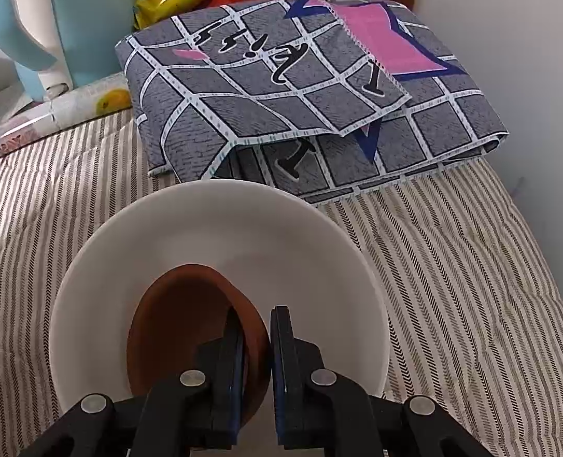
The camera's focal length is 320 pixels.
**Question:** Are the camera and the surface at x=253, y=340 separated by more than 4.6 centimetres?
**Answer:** yes

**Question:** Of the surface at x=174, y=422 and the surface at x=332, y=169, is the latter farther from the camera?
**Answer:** yes

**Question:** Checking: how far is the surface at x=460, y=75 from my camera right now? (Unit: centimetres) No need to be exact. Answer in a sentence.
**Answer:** The surface at x=460, y=75 sits about 21 centimetres away.

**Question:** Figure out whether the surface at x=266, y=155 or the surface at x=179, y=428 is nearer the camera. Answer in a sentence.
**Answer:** That would be the surface at x=179, y=428.

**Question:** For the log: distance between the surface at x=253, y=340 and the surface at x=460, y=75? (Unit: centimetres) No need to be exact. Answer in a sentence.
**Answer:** The distance is about 25 centimetres.

